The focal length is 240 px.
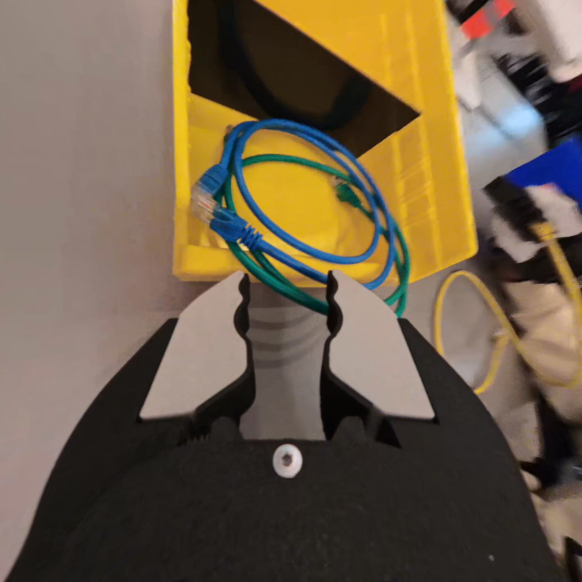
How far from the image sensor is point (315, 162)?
24.7 cm

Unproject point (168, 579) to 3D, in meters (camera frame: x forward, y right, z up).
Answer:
(0.036, -0.018, -0.043)

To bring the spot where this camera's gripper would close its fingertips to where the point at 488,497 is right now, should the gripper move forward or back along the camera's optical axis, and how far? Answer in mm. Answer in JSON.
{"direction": "back", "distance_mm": 96}

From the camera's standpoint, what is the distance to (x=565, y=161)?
456 millimetres

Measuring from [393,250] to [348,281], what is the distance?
0.389ft

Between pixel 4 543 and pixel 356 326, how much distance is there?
19.6cm

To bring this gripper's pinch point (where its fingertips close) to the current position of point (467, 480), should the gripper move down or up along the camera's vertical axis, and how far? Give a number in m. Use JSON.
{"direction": "down", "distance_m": 0.048}

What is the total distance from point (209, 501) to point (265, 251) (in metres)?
0.110

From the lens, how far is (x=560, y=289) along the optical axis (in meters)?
0.389

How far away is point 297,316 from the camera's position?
219 mm

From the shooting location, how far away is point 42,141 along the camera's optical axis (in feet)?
0.476

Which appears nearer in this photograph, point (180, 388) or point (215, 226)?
point (180, 388)

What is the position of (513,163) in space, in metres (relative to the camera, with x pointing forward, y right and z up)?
(0.572, 0.521, 0.299)

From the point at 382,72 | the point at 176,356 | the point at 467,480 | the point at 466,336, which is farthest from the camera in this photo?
the point at 466,336

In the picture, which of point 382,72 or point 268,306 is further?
point 382,72

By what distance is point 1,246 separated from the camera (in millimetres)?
131

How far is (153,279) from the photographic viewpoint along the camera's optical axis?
165 mm

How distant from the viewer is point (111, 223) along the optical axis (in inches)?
6.19

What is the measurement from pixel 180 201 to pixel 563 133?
4.015 m

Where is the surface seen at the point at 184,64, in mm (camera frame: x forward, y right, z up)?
(93, -41, 86)

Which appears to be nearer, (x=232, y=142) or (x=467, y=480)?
(x=467, y=480)

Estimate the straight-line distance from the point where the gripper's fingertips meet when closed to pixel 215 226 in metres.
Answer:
0.048

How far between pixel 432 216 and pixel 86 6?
29.5cm

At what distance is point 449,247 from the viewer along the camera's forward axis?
0.659 ft

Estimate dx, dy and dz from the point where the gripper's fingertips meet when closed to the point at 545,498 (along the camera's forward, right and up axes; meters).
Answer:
(0.263, 0.425, -0.355)

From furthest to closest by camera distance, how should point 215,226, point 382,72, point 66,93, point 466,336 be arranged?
1. point 466,336
2. point 382,72
3. point 66,93
4. point 215,226

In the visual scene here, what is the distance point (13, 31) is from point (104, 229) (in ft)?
0.407
